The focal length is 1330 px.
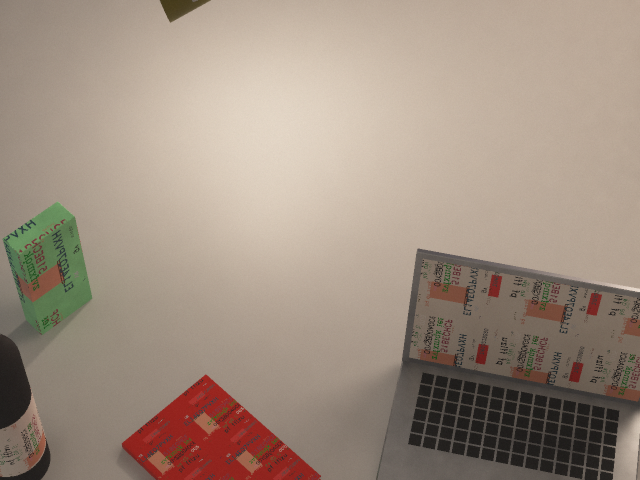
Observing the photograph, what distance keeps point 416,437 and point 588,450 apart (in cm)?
22.2

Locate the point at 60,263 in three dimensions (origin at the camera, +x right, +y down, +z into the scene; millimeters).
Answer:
(-344, 31, 1762)

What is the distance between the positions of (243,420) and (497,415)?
0.333m

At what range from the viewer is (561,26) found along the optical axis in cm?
222.0

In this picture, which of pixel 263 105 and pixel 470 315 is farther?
pixel 263 105

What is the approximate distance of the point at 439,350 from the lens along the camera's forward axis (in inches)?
69.69

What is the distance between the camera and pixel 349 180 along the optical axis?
6.589 ft

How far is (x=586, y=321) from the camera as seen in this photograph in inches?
66.18

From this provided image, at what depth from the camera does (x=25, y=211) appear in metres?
1.964

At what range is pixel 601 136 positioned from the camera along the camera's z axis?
81.47 inches

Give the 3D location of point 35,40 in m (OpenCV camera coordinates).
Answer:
(-0.468, -0.328, 2.186)

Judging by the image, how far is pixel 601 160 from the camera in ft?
6.689

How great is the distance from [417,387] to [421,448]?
92 millimetres

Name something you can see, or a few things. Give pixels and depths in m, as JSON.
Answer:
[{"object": "box", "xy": [48, 267], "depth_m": 1.747}]

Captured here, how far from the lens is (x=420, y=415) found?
174.5cm

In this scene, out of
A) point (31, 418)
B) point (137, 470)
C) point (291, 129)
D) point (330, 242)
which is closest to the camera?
point (31, 418)

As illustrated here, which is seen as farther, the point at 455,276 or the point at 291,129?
the point at 291,129

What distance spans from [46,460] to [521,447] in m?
0.609
